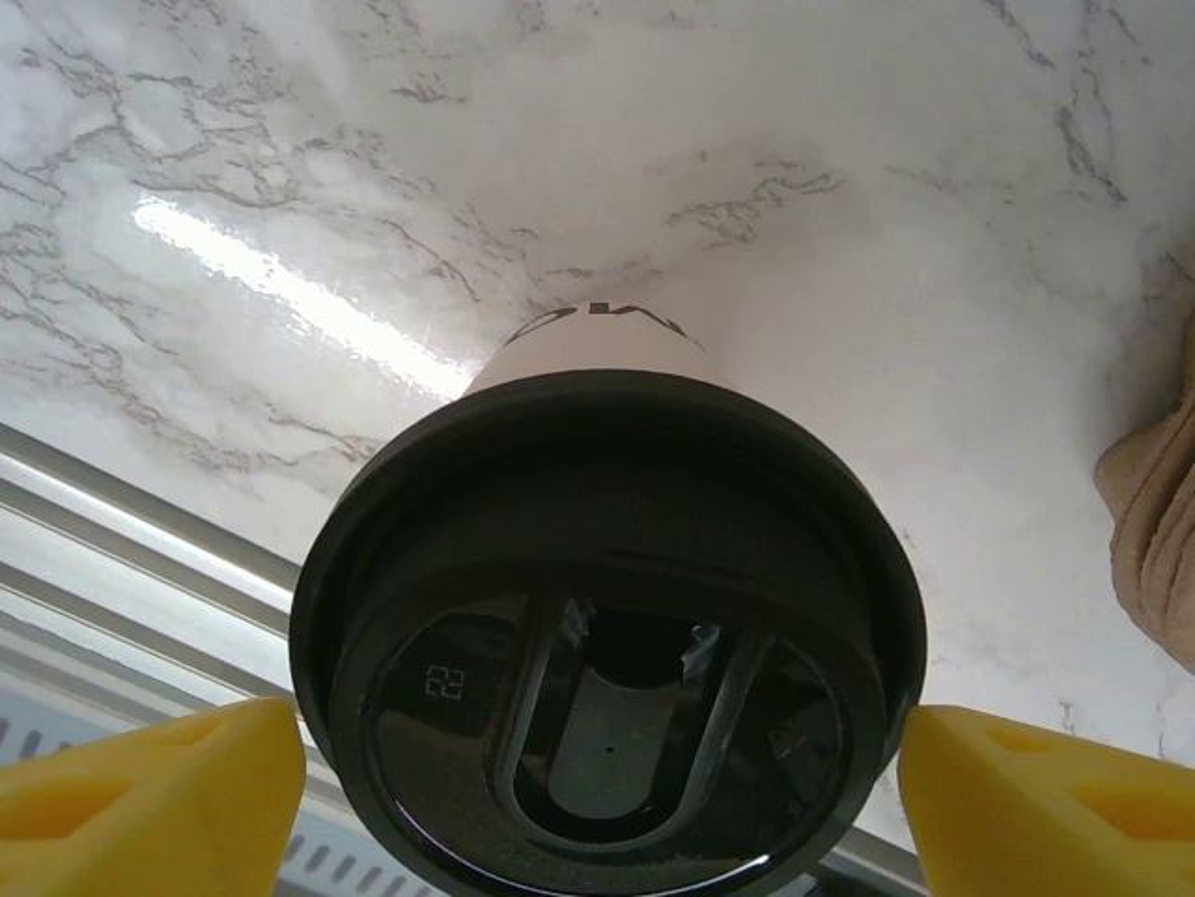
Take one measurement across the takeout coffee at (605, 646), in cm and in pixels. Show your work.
Real size ≈ 8.0 cm
Edges: (396, 437), (817, 859)
Size in pixels = √((817 − 396)² + (859 − 437)²) = 596 px
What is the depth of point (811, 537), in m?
0.090
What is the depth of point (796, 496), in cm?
9.1
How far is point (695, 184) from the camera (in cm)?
17.9
